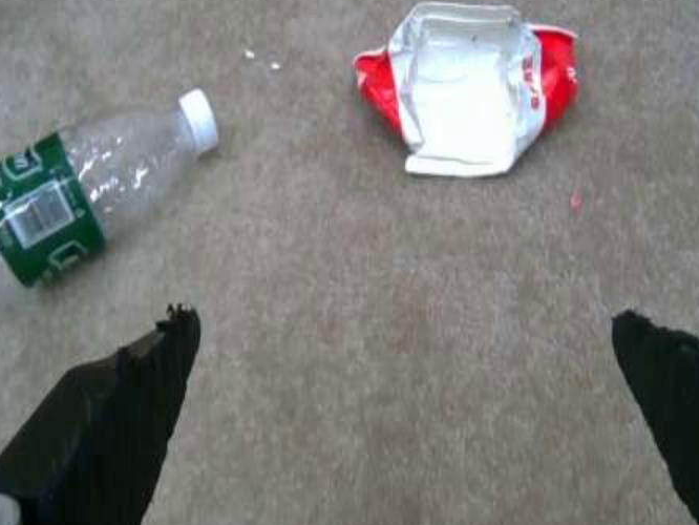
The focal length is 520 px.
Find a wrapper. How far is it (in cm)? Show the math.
Pixel: (467, 88)
Edge pixels: (358, 84), (575, 97)
Span in pixels = √((575 - 358)² + (97 - 84)²) = 217 px
True span ≈ 14.9 cm
Distance = focal length × true span / span in pixels = 520 × 14.9 / 217 = 35.7 cm
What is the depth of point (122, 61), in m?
0.46
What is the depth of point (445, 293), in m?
0.32
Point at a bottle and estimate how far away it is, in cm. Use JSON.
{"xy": [64, 203], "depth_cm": 32.0}
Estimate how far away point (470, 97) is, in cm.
34.8
